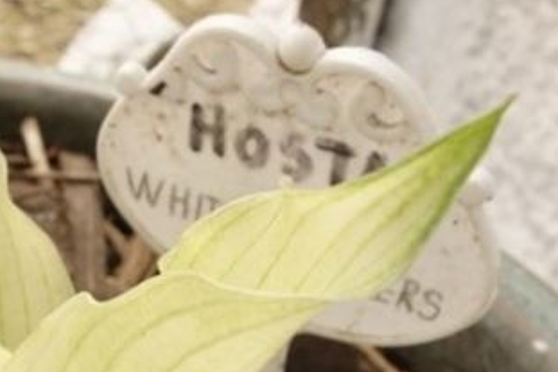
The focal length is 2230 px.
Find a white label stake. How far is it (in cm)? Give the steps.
Pixel: (266, 146)
Edge pixels: (183, 35), (406, 344)
Size in pixels = sqrt((406 - 183)^2 + (344 - 35)^2) = 381 px
Physical size ≈ 7.9 cm
Distance from the camera = focal length * physical size / size in pixels = 2230 * 7.9 / 381 = 46.2 cm
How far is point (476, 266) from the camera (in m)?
0.457
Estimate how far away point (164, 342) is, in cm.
38.0
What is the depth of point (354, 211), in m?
0.379
